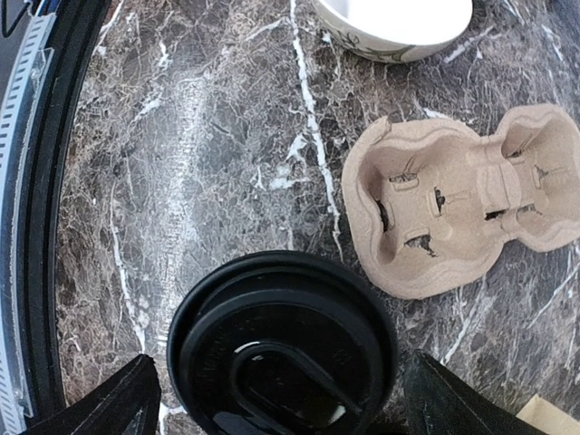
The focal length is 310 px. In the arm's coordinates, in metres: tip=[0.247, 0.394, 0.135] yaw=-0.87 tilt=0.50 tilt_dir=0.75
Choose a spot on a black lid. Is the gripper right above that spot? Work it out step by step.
Black lid: at (282, 348)
Where the gripper would land: (282, 374)
Offset right in the picture ≈ 0.000 m
Offset up in the picture ≈ 0.011 m
Picture right, in the arm's axes = (cos(yaw), sin(yaw)) = (cos(-0.87), sin(-0.87)) = (0.645, -0.764)
Picture up, in the arm's axes = (-sin(yaw), cos(yaw)) = (0.764, 0.645)
Move = offset right · picture right + offset up · picture up = 0.000 · (0.645, -0.764) + 0.011 · (0.764, 0.645) = (0.008, 0.007) m
New position = tip + move = (0.247, 0.394) + (0.008, 0.007) = (0.255, 0.401) m
Length of the move = √(0.008² + 0.007²) = 0.011 m
Lined up (within 0.02 m)? 0.011 < 0.02, so yes
